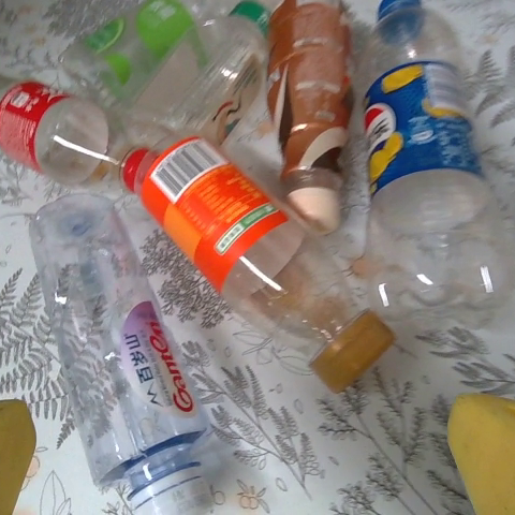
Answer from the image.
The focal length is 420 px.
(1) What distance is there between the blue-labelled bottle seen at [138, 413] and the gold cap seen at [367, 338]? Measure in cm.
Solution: 10.3 cm
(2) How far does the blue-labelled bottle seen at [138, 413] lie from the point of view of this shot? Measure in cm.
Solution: 17.8 cm
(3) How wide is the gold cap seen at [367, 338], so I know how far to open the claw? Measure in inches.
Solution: 0.7 in
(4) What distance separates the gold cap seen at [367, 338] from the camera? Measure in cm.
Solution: 17.9 cm
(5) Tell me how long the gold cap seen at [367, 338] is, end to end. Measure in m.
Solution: 0.037 m
